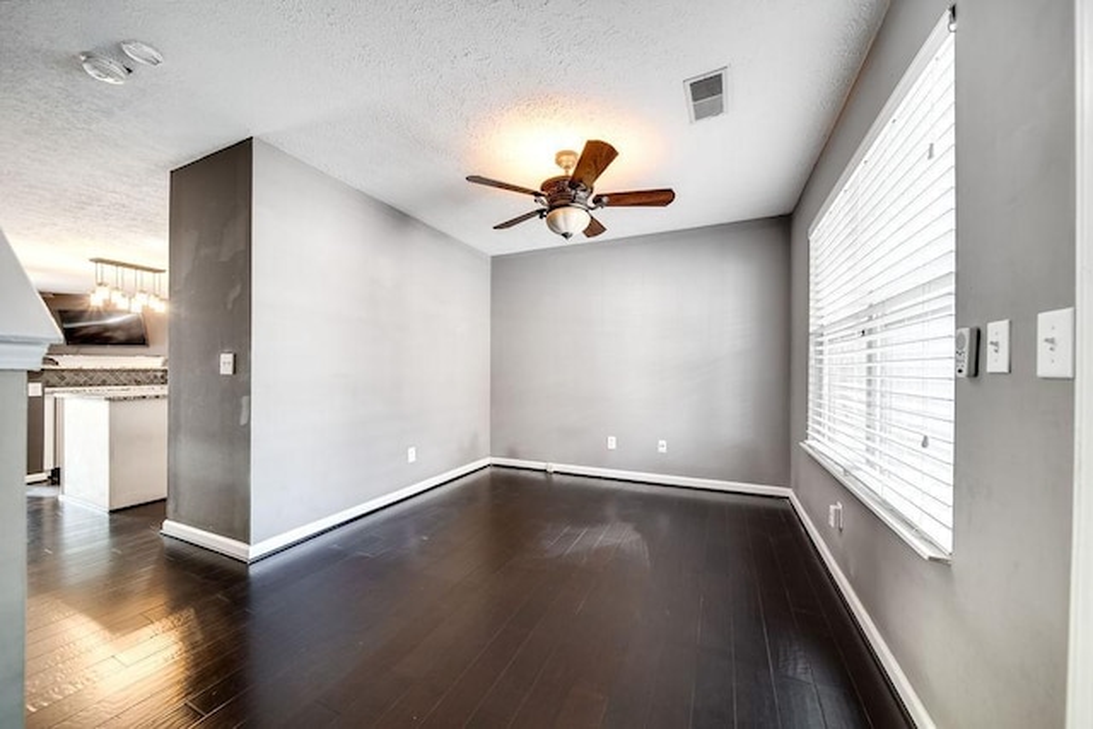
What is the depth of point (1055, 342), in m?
0.783
